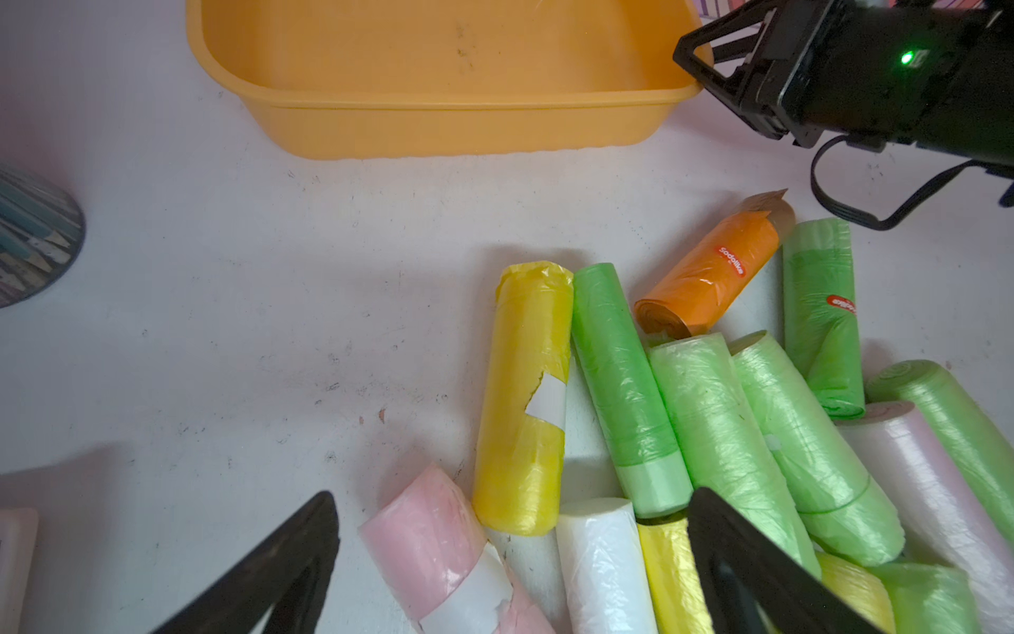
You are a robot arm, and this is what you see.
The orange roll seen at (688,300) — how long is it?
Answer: Around 14.4 cm, longest side.
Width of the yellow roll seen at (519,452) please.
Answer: Probably around 4.5 cm.
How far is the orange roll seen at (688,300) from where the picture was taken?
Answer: 23.7 cm, roughly.
